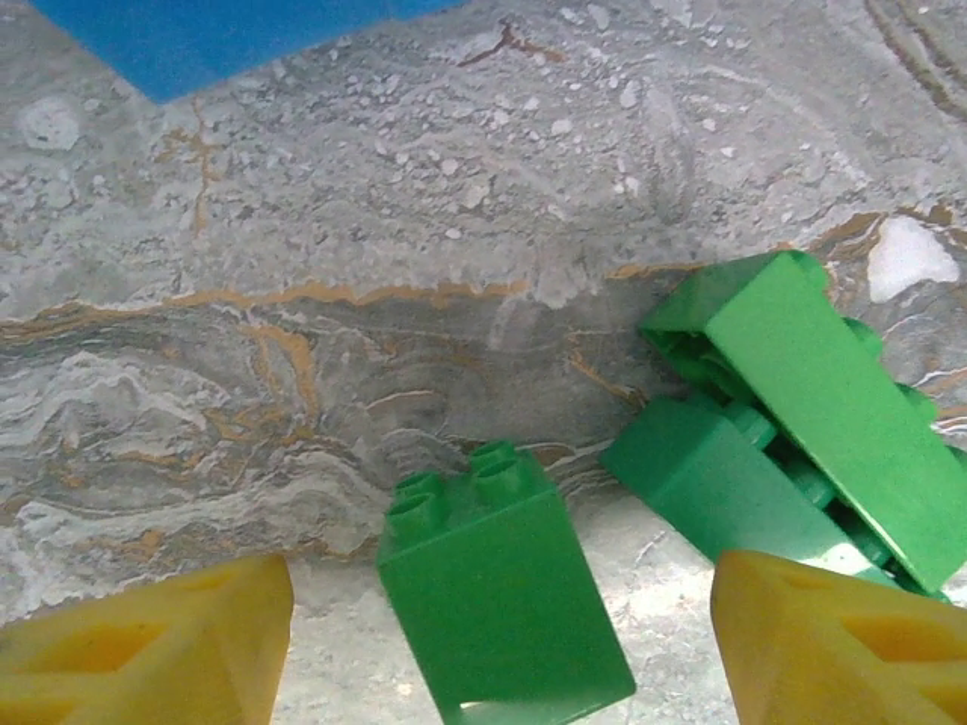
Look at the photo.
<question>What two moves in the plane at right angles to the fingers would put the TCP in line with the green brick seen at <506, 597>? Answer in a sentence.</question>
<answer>The gripper is lined up with the green brick seen at <506, 597> once it moves 1 millimetre right and 2 millimetres down.</answer>
